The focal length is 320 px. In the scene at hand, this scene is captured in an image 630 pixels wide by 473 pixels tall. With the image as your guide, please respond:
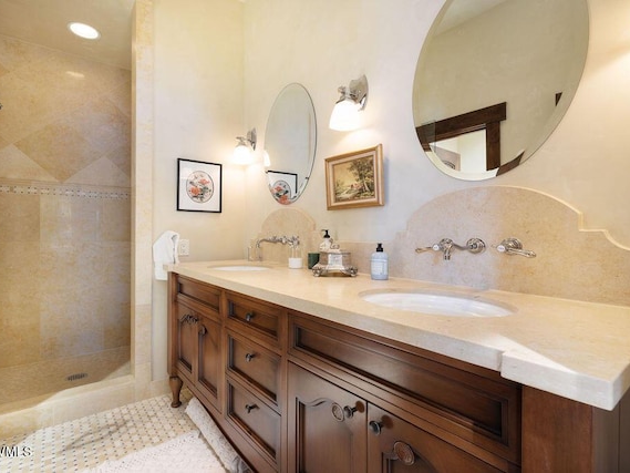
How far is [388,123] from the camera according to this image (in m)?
1.45

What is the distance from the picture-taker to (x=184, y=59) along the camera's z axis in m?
2.17

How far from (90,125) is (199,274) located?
204cm

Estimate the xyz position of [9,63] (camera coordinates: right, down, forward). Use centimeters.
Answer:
(-228, -129, 233)

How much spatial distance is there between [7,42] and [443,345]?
11.4ft

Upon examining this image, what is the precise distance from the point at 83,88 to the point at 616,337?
3.49 m

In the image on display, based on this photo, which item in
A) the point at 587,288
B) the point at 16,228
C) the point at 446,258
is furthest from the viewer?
the point at 16,228

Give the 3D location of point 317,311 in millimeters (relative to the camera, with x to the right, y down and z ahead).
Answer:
(5, 204, 871)

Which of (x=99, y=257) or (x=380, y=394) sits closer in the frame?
(x=380, y=394)

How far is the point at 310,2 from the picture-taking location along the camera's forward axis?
187 cm

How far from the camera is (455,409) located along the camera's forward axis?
613mm

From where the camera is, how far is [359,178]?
1.54 m

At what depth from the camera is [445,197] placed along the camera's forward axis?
1225mm

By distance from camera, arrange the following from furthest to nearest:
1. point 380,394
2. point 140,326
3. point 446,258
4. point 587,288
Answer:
point 140,326, point 446,258, point 587,288, point 380,394

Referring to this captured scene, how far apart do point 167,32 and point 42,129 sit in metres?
1.31

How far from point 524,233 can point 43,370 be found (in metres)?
3.10

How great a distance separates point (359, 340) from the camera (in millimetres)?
784

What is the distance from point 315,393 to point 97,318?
2.57 metres

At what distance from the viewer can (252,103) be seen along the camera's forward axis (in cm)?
237

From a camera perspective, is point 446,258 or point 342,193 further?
point 342,193

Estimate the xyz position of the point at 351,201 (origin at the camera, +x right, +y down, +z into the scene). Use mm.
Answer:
(177, -172, 1579)

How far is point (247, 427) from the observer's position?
1.23m
